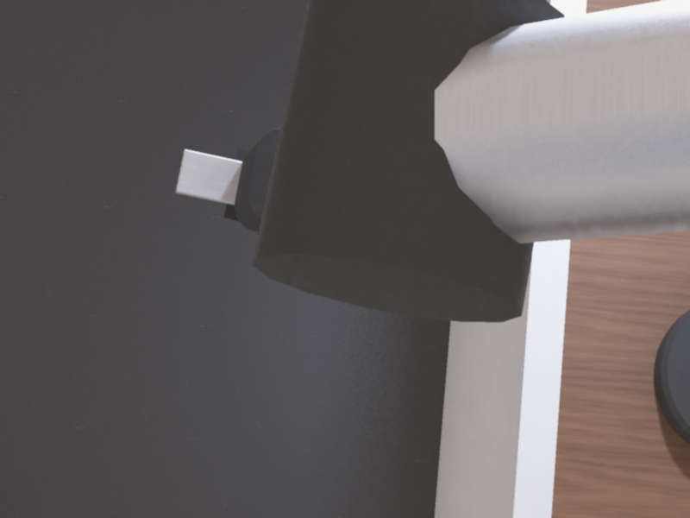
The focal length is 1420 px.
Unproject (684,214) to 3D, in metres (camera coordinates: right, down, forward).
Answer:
(0.097, -0.013, 0.408)

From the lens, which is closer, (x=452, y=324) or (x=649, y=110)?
(x=649, y=110)

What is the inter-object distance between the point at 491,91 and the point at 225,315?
5.177 ft

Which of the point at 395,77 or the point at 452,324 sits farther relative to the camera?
the point at 452,324

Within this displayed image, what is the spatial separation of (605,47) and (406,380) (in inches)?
61.70

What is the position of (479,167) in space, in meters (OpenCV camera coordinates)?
(0.040, -0.027, 0.428)

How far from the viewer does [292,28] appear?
2062mm

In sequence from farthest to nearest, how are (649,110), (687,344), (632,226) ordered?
(687,344), (632,226), (649,110)

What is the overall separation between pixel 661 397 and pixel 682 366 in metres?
0.028

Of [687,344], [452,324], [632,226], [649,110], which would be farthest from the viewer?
[452,324]

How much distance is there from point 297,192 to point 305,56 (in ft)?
0.160

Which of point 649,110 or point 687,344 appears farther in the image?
point 687,344

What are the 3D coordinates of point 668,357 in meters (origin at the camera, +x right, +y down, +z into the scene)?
(0.226, 0.069, 0.996)

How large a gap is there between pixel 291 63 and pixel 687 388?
3.832 feet

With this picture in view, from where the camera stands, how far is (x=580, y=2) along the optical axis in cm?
81.3

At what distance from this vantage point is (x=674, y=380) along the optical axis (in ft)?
3.255

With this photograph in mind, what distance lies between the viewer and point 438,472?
1.922 metres

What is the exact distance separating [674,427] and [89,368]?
1130mm

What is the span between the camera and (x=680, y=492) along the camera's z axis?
1.012 m

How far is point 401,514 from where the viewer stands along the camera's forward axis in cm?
192.5

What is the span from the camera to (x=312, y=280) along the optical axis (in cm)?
47.8

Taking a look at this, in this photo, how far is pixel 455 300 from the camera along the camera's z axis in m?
0.462

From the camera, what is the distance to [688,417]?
987mm
